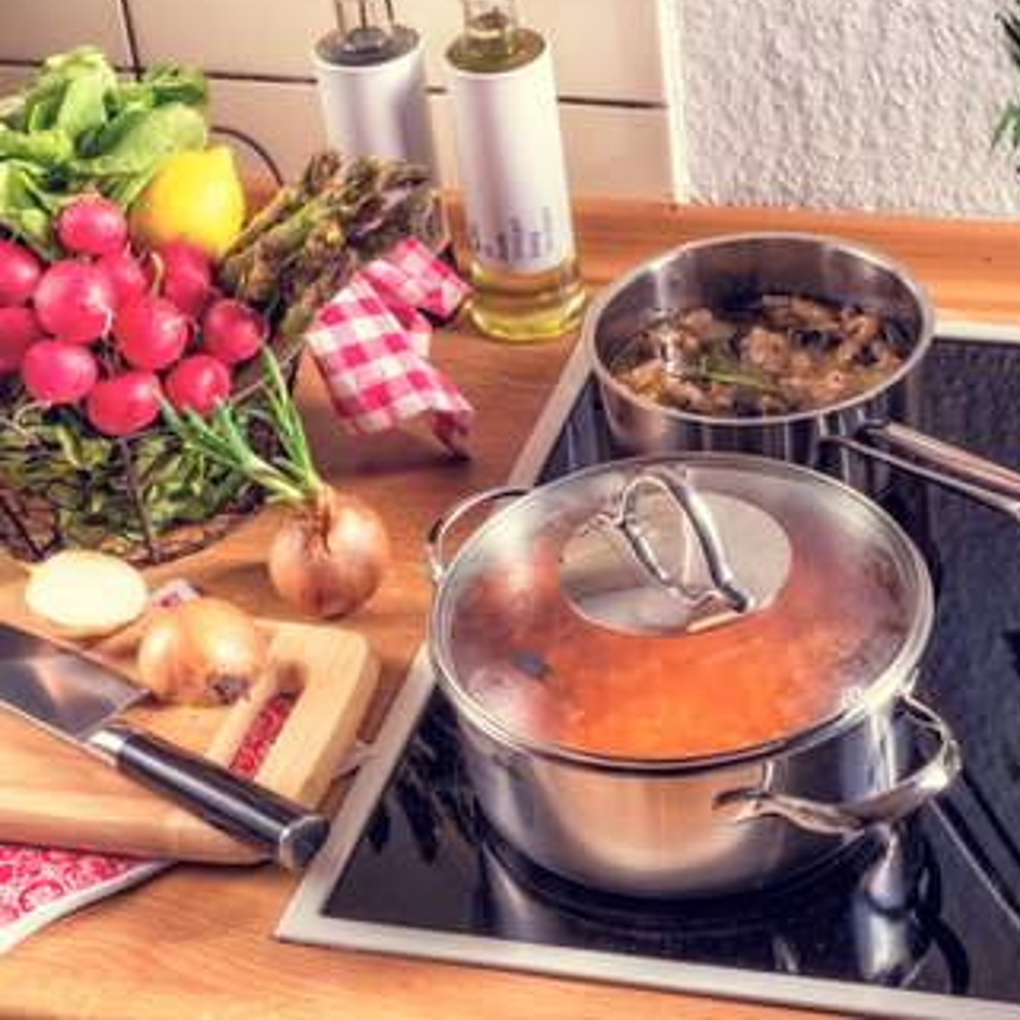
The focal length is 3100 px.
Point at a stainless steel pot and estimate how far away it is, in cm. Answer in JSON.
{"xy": [678, 665], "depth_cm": 148.7}
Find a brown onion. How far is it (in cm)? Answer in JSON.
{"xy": [328, 554], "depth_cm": 167.4}
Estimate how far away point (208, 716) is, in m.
1.599
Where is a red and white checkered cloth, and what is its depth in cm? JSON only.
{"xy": [392, 347], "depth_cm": 179.3}
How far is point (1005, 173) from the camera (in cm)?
198.8
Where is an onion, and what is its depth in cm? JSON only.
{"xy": [322, 516], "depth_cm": 168.0}
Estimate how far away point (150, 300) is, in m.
1.645
